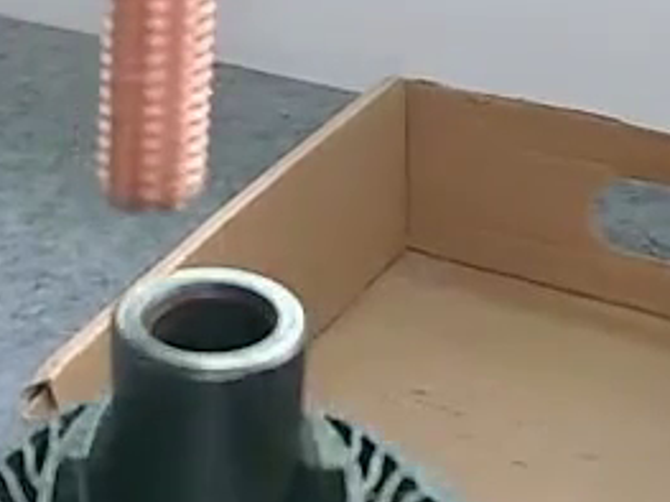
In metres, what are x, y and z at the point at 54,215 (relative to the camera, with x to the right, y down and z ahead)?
(-0.108, -0.014, 0.445)

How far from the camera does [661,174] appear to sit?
356mm

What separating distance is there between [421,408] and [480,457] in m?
0.025

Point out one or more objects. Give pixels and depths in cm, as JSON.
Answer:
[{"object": "black sleeve", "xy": [205, 447], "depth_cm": 10.5}]

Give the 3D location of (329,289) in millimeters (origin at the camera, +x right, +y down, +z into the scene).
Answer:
(-2, 12, 361)

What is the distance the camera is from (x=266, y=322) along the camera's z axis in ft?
0.369

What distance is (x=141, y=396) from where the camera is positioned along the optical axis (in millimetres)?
104

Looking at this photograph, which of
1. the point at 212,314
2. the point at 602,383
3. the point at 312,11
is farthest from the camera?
the point at 312,11

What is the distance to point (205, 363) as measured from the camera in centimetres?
10.2

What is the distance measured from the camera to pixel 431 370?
35.2 centimetres

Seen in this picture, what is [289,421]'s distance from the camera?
10.8 cm

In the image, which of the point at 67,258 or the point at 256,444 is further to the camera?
the point at 67,258

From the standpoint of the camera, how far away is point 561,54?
19.09 inches

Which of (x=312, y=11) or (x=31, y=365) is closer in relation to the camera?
(x=31, y=365)

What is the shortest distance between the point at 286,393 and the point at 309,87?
0.457 m

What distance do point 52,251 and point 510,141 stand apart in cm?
17.1

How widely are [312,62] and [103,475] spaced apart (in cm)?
45.3

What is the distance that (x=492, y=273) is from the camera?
402 millimetres
